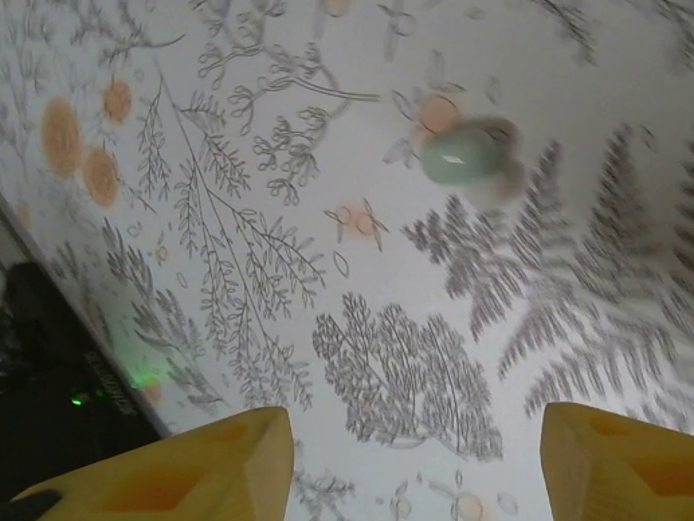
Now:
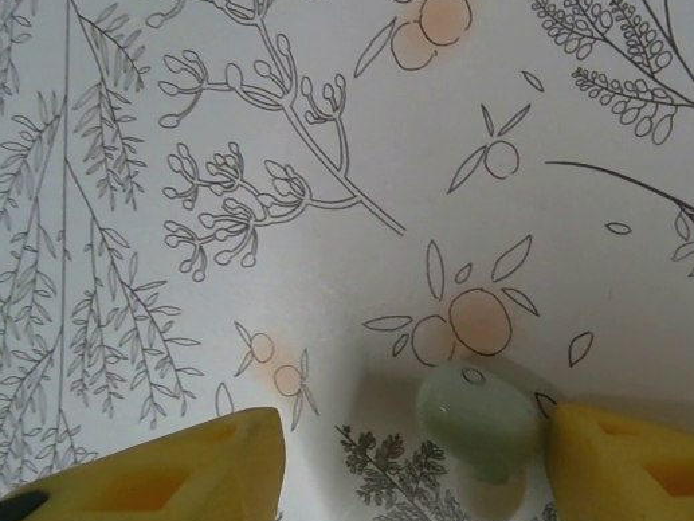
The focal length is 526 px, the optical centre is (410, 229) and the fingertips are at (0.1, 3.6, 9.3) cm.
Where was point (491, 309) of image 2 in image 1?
[440, 104]
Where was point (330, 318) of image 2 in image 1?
[368, 172]
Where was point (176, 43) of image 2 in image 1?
[230, 88]
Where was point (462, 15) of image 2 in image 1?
out of view
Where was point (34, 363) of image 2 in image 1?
[240, 316]
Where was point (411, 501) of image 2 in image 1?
[460, 246]
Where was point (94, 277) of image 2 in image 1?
[247, 242]
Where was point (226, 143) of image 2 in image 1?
[275, 119]
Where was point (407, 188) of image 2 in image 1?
[369, 74]
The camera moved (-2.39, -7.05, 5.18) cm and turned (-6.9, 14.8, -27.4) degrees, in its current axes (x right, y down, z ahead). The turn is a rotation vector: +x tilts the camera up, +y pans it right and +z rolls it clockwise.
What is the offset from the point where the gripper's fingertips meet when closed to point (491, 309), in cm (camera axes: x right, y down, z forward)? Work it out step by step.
Match in image 1: (440, 104)
Lens distortion: small
Corrected for the turn = (440, 104) rotated by (6.9, -14.8, 27.4) degrees = (379, 33)
Disparity in y = 33 - 309 = -276 px
Pixels from centre = 33 - 229 = -196 px
Depth = (focal length * move down - pixels from centre * move ahead) / disparity = (526 * (-7.05) - (-196) * 5.18) / (-276) = (-3708.3 - (-1015.28)) / (-276) = -2693.02 / (-276) = 9.8 cm
Right of the camera = (x - centre x) * depth / focal length = (491 - 410) * 9.8 / 526 = 1.5 cm
Down from the camera = (y - centre y) * depth / focal length = (309 - 229) * 9.8 / 526 = 1.5 cm
Offset = (right, down, depth) - fingertips = (1.5, 1.5, 9.8) - (0.1, 3.6, 9.3) = (1.4, -2.1, 0.5) cm
Between the fingers? maybe
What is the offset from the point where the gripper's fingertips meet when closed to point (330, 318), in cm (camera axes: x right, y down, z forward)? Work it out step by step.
Match in image 1: (368, 172)
Lens distortion: small
Corrected for the turn = (368, 172) rotated by (6.9, -14.8, 27.4) degrees = (278, 57)
Disparity in y = 57 - 318 = -261 px
Pixels from centre = 57 - 229 = -172 px
Depth = (focal length * move down - pixels from centre * move ahead) / disparity = (526 * (-7.05) - (-172) * 5.18) / (-261) = (-3708.3 - (-890.96)) / (-261) = -2817.34 / (-261) = 10.8 cm
Right of the camera = (x - centre x) * depth / focal length = (330 - 410) * 10.8 / 526 = -1.6 cm
Down from the camera = (y - centre y) * depth / focal length = (318 - 229) * 10.8 / 526 = 1.8 cm
Offset = (right, down, depth) - fingertips = (-1.6, 1.8, 10.8) - (0.1, 3.6, 9.3) = (-1.7, -1.8, 1.5) cm
Between the fingers? no
